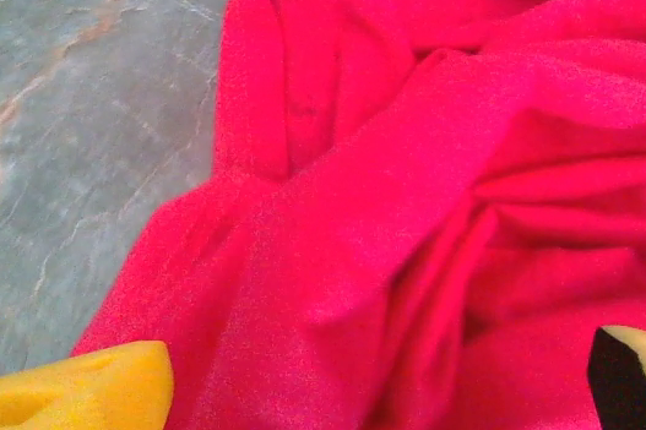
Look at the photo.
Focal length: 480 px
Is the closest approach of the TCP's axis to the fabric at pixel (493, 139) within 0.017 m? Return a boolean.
False
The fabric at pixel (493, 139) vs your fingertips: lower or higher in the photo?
Higher.
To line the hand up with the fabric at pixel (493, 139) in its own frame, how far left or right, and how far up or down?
0.032 m right, 0.021 m up.
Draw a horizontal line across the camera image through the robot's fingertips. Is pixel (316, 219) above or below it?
Above.
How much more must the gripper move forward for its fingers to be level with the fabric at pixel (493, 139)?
About 0.059 m.
